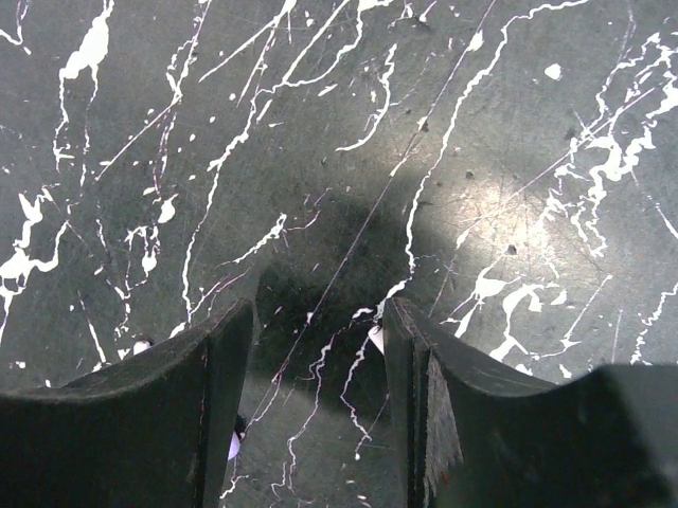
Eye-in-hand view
For this image, determine the depth of the spot at pixel [139, 276]. In inches, please. Reply in plain English.
Answer: Somewhere near 6.7 inches.
Is the spot at pixel [201, 245] in excess of 4 inches from the lens? Yes or no?
Answer: Yes
How much distance separates the camera from the spot at pixel [202, 362] in inches? Reply in plain English.
Answer: Roughly 3.6 inches from the viewpoint.
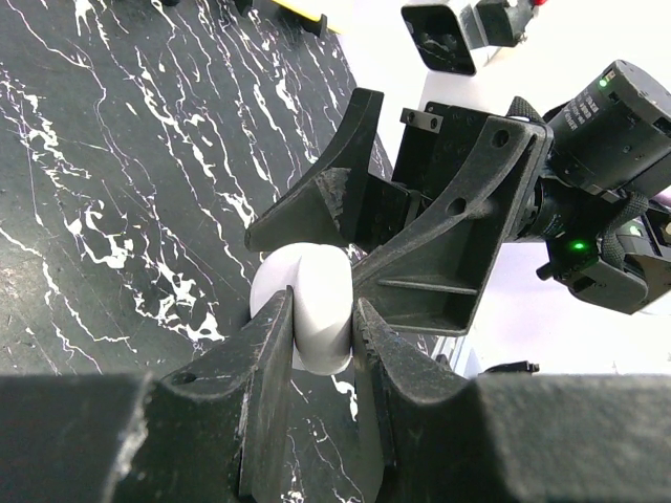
For this image, determine the depth of the spot at pixel [109, 28]. In inches, please. Reply in plain English.
Answer: Somewhere near 12.1 inches.
Is the spot at pixel [547, 222] in excess of 20 inches from the lens? Yes or no?
Answer: No
How much distance separates the camera from the spot at pixel [478, 161] in inches? Reply in plain English.
Answer: Roughly 6.8 inches from the viewpoint.
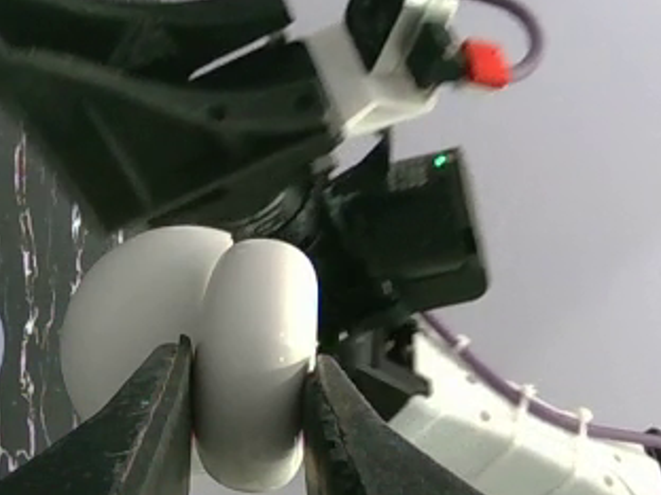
For this image, determine the depth of the spot at pixel [261, 106]. In inches, please. Reply in plain English.
Answer: Somewhere near 11.9 inches.
Is the spot at pixel [465, 375] in excess of 10 inches from the lens? Yes or no?
Answer: Yes
How much distance separates the camera from the spot at pixel [176, 204] in inches? Reply in plain English.
Answer: Roughly 12.4 inches from the viewpoint.
